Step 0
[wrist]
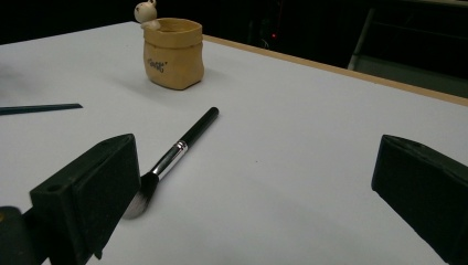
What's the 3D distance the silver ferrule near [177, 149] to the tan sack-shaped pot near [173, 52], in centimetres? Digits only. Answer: 14.5
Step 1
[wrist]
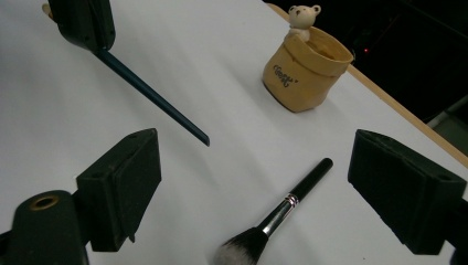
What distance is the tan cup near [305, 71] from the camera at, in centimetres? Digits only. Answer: 25.8
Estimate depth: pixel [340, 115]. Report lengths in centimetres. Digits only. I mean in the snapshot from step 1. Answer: 32.5
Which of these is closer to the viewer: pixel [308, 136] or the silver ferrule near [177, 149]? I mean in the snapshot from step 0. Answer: silver ferrule near [177, 149]
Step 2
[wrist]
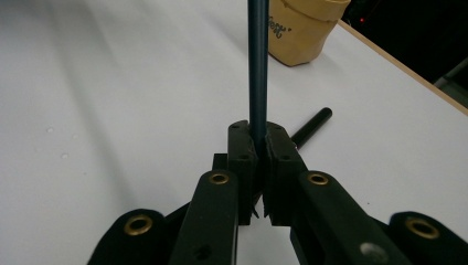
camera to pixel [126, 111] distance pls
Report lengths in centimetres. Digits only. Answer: 17.1
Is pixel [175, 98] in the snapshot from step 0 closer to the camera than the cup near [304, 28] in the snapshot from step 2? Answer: no
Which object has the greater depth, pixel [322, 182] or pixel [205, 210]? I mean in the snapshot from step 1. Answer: pixel [322, 182]
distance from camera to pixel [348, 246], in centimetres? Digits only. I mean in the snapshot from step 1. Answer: 19.1
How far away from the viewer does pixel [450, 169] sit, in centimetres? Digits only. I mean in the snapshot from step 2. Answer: 23.8
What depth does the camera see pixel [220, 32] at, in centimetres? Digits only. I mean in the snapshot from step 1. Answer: 38.1
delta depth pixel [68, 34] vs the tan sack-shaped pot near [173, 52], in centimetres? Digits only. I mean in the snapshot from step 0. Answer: 21.1
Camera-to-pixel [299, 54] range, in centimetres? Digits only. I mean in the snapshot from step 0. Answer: 178.2
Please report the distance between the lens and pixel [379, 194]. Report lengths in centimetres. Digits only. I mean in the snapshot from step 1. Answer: 8.1
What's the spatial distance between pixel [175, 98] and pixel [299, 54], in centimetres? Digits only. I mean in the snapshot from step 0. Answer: 166.7
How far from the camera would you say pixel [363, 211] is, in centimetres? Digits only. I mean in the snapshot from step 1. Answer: 22.2
